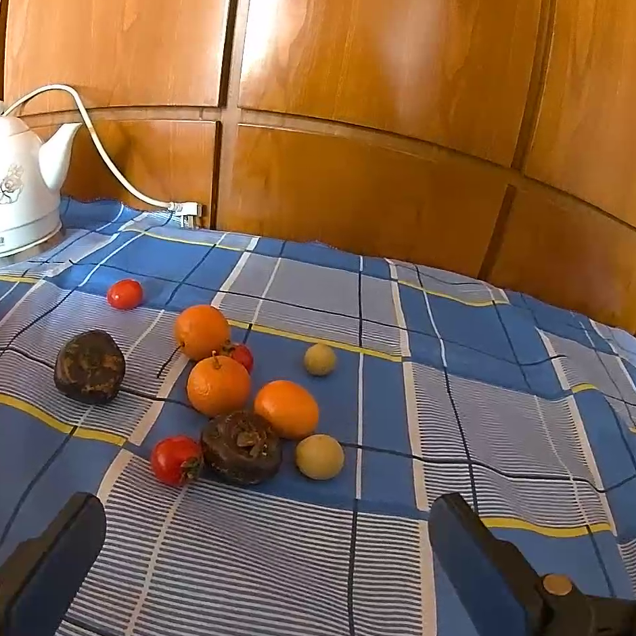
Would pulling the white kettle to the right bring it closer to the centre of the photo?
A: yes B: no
A
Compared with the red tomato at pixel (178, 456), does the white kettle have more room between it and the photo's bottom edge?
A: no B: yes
B
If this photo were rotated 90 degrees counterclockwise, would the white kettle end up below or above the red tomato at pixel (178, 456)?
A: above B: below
B
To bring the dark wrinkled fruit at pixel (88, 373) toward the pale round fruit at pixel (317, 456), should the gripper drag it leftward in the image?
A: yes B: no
B
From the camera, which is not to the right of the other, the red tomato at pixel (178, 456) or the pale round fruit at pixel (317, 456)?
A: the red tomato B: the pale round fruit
A
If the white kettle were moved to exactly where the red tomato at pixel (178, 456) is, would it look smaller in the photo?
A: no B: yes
A
